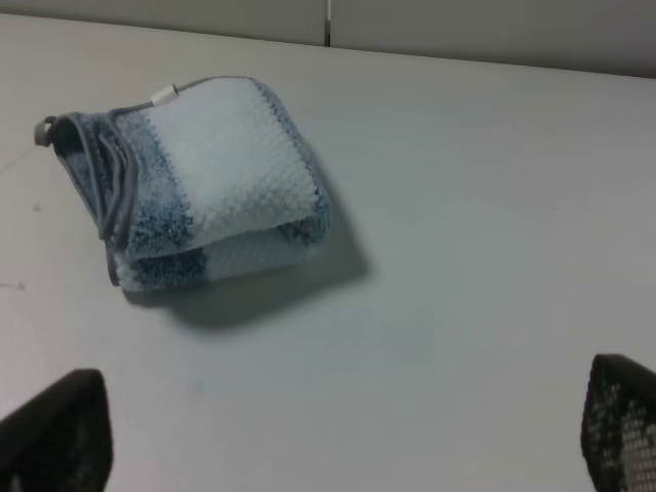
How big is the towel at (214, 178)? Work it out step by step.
True size ≈ 16.3 cm
Edges: (88, 210), (311, 155)
Apparent size = sqrt((311 - 88)^2 + (210 - 155)^2) = 230 px
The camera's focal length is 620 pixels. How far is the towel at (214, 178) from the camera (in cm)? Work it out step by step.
Depth = focal length * true size / apparent size = 620 * 16.3 / 230 = 43.9 cm
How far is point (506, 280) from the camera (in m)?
0.472
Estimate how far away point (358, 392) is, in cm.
40.8
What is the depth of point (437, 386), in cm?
41.2
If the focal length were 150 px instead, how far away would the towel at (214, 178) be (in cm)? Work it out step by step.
Depth = focal length * true size / apparent size = 150 * 16.3 / 230 = 10.6 cm
